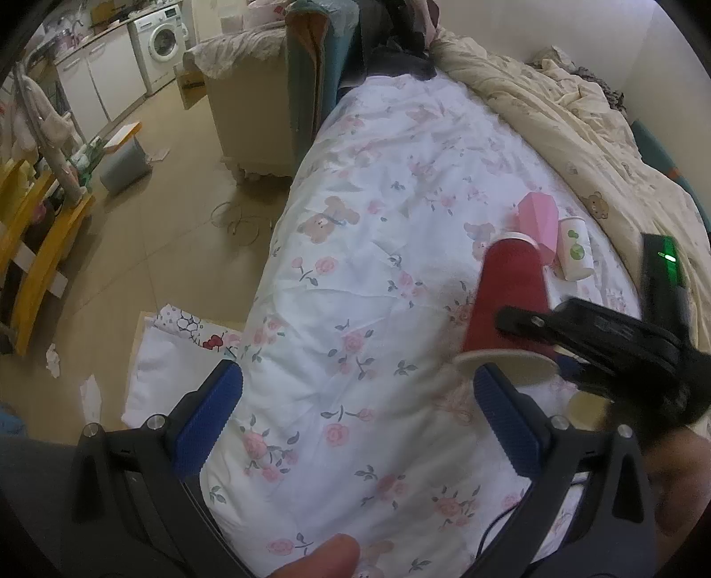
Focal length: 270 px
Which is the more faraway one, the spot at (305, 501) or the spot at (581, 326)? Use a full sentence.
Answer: In terms of distance to the camera, between the spot at (305, 501) and the spot at (581, 326) the larger belongs to the spot at (305, 501).
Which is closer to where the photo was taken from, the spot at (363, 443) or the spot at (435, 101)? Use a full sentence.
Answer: Of the spot at (363, 443) and the spot at (435, 101), the camera is closer to the spot at (363, 443).
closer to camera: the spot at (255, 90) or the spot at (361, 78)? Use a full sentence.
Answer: From the camera's viewpoint, the closer of the spot at (255, 90) and the spot at (361, 78) is the spot at (361, 78).
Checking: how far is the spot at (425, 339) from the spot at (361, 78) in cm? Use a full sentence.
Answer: Between the spot at (425, 339) and the spot at (361, 78), the distance is 49.4cm.
